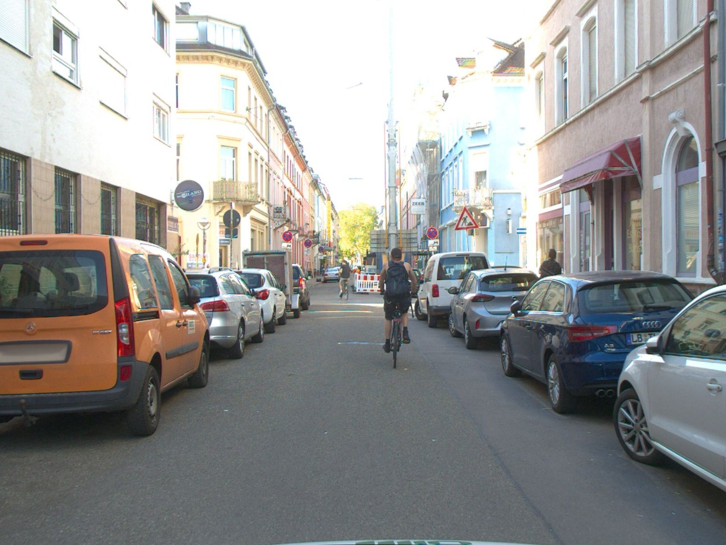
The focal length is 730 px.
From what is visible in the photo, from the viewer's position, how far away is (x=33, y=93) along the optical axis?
13.8 metres

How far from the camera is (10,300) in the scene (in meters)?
6.33

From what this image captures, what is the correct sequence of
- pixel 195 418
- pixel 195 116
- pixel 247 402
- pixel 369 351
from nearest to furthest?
pixel 195 418 < pixel 247 402 < pixel 369 351 < pixel 195 116

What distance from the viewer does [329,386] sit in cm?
951

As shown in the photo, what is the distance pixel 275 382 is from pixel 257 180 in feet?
117

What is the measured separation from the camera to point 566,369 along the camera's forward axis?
7.60 metres

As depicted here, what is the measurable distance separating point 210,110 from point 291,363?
95.2 ft

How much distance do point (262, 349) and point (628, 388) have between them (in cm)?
900

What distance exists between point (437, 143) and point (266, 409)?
43905 mm

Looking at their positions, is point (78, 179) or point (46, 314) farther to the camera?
point (78, 179)

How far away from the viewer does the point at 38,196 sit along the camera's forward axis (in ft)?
45.7

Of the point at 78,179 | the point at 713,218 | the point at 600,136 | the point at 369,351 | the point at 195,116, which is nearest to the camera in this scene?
the point at 713,218

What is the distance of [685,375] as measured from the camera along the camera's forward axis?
16.0 feet

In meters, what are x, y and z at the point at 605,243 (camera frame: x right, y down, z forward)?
(5.92, -0.68, 17.80)

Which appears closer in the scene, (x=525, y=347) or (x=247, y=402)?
(x=247, y=402)

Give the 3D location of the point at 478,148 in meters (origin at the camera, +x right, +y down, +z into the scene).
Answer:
(6.22, -6.33, 39.24)

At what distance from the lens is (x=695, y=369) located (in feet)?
15.6

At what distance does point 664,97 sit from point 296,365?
8561 millimetres

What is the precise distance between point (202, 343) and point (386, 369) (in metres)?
3.08

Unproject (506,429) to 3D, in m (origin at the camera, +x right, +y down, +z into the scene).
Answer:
(1.38, 1.44, 7.05)

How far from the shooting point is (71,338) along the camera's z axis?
6.31 meters

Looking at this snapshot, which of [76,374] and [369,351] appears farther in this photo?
[369,351]

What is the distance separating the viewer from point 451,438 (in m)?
6.64
